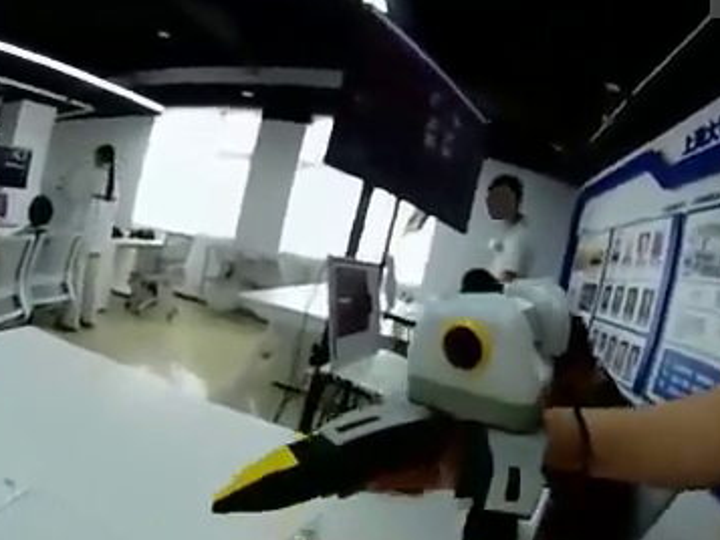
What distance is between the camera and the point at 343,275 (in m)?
0.950

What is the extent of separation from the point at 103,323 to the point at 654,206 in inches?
182.55

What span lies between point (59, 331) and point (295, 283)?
2.513 m

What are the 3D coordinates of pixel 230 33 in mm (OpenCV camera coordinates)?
(-1079, -2248, 3392)

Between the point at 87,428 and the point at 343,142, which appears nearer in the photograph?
the point at 87,428

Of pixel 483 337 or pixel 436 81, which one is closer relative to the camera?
pixel 483 337

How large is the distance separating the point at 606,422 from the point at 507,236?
2164 mm

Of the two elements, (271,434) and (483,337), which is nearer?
(483,337)

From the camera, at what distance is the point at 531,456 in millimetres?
180

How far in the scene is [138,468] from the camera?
0.505 metres

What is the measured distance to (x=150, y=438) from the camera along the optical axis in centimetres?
60.2

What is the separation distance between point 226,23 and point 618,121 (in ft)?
11.049

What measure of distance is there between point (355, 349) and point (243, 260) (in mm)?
3943

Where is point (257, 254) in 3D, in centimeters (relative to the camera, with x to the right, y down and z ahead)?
(-114.8, -18.6, 472.3)

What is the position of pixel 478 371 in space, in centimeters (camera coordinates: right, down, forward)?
(5.9, 4.8, 20.1)

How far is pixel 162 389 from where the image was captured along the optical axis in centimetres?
80.0

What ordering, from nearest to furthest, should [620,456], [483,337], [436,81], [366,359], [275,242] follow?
[483,337], [620,456], [436,81], [366,359], [275,242]

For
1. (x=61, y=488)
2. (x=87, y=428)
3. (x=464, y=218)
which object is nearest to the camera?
(x=61, y=488)

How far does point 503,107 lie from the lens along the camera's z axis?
3662mm

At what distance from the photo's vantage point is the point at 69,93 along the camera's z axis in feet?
15.864

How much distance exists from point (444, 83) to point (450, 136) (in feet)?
0.445

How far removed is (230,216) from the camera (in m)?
5.033

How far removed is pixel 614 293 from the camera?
286.0 cm
